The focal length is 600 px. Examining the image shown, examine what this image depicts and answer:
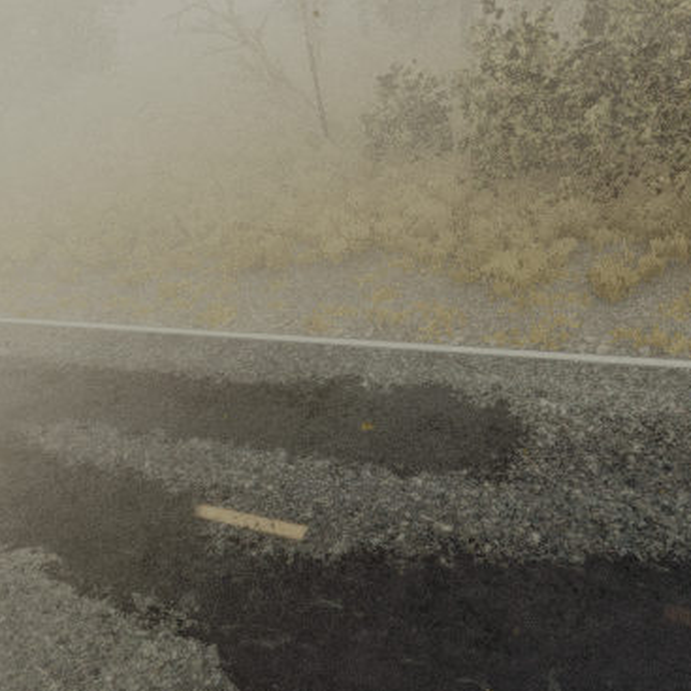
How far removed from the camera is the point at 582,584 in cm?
561

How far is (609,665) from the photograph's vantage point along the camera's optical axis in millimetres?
5017

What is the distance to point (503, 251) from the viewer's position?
1067cm

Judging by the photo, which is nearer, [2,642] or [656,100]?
[2,642]

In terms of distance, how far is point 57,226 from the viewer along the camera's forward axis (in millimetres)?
16440

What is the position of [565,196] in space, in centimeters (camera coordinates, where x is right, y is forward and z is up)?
(404, 1158, 273)

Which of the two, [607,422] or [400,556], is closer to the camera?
[400,556]

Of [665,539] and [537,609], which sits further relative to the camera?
[665,539]

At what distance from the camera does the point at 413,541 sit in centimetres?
629

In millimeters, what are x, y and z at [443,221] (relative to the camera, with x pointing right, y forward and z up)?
(1910, 12284, 2448)

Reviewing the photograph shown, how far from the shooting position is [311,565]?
6264mm

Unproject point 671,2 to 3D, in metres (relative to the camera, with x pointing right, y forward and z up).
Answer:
(4.51, 8.93, 4.76)

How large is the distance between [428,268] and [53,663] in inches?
333

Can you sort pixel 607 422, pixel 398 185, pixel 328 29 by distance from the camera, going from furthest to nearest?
pixel 328 29 → pixel 398 185 → pixel 607 422

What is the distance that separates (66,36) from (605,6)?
71.3ft

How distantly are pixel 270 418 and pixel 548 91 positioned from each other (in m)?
7.07

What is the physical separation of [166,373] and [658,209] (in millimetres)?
8826

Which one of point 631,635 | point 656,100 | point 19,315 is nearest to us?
point 631,635

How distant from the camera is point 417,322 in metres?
9.95

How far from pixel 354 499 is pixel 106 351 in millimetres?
6090

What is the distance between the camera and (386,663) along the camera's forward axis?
533 centimetres

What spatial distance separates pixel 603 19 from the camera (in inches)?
473
